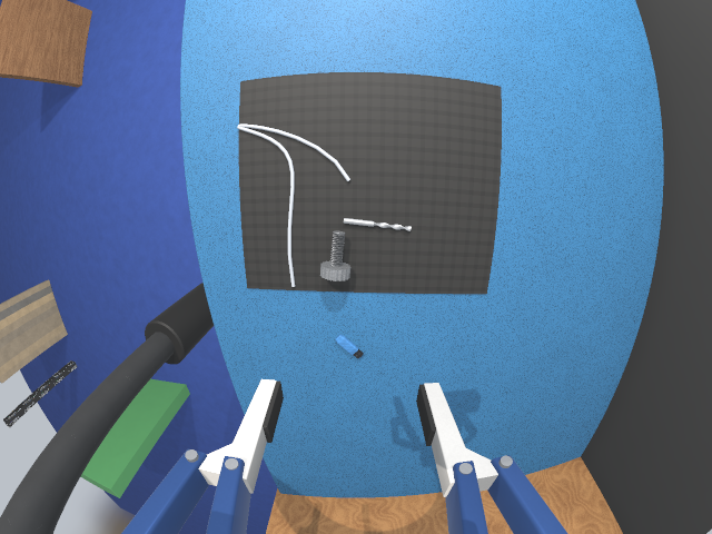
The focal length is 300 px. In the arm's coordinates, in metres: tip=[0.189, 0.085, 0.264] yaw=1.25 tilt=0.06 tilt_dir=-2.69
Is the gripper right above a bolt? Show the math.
Bolt: at (335, 265)
Going straight down, the gripper lands at: (361, 245)
Offset right in the picture ≈ -0.032 m
Offset up in the picture ≈ -0.021 m
Picture right, in the arm's axes = (cos(yaw), sin(yaw)) = (cos(1.25), sin(1.25)) = (0.315, 0.949)
Picture up, in the arm's axes = (-sin(yaw), cos(yaw)) = (-0.949, 0.315)
Move = offset right * picture right + offset up * picture up = -0.032 * (0.315, 0.949) + (-0.021) * (-0.949, 0.315) = (0.010, -0.037) m
Target = tip + move = (0.189, 0.085) + (0.010, -0.037) = (0.199, 0.048) m
Length of the move = sqrt(0.010^2 + (-0.037)^2) = 0.038 m
Lined up (within 0.02 m)? 0.038 >= 0.02, so no
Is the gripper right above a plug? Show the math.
Plug: at (348, 346)
Going straight down, the gripper lands at: (361, 245)
Offset right in the picture ≈ -0.015 m
Offset up in the picture ≈ -0.151 m
Picture right, in the arm's axes = (cos(yaw), sin(yaw)) = (cos(1.25), sin(1.25)) = (0.315, 0.949)
Picture up, in the arm's axes = (-sin(yaw), cos(yaw)) = (-0.949, 0.315)
Move = offset right * picture right + offset up * picture up = -0.015 * (0.315, 0.949) + (-0.151) * (-0.949, 0.315) = (0.139, -0.062) m
Target = tip + move = (0.189, 0.085) + (0.139, -0.062) = (0.328, 0.023) m
Length of the move = sqrt(0.139^2 + (-0.062)^2) = 0.152 m
Lined up (within 0.02 m)? 0.152 >= 0.02, so no
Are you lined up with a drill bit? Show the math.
Drill bit: at (374, 224)
Going straight down, the gripper lands at: (361, 245)
Offset right in the picture ≈ 0.015 m
Offset up in the picture ≈ 0.029 m
Picture right, in the arm's axes = (cos(yaw), sin(yaw)) = (cos(1.25), sin(1.25)) = (0.315, 0.949)
Picture up, in the arm's axes = (-sin(yaw), cos(yaw)) = (-0.949, 0.315)
Move = offset right * picture right + offset up * picture up = 0.015 * (0.315, 0.949) + 0.029 * (-0.949, 0.315) = (-0.023, 0.023) m
Target = tip + move = (0.189, 0.085) + (-0.023, 0.023) = (0.166, 0.108) m
Length of the move = sqrt((-0.023)^2 + 0.023^2) = 0.033 m
Lined up (within 0.02 m)? 0.033 >= 0.02, so no
